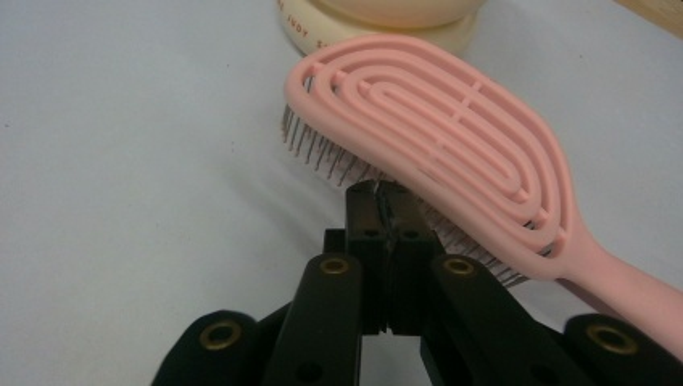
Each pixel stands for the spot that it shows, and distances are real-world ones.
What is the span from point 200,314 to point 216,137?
0.07 metres

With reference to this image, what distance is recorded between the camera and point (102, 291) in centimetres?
11.7

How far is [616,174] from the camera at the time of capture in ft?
0.55

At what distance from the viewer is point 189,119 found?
15.2 centimetres

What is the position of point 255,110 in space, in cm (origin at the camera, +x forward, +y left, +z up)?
(15.9, 3.9, 3.7)

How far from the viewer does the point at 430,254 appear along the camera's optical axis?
7.5 centimetres

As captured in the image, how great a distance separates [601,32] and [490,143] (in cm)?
18.1

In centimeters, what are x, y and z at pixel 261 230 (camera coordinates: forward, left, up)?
(13.4, 3.0, -1.5)

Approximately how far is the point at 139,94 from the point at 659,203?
245 millimetres

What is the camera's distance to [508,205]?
9.6 cm

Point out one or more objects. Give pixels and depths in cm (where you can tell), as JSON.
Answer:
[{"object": "cream ringed cup", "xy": [379, 28]}, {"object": "pink brush", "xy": [451, 145], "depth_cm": 10.2}]

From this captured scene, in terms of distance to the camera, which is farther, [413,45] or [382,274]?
[413,45]

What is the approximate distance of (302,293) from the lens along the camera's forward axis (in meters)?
0.06

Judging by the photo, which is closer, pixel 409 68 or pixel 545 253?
pixel 545 253

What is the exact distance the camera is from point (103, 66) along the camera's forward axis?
159 millimetres

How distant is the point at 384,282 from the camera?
0.08 meters

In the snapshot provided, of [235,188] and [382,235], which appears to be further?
[235,188]

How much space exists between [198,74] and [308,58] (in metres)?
0.08
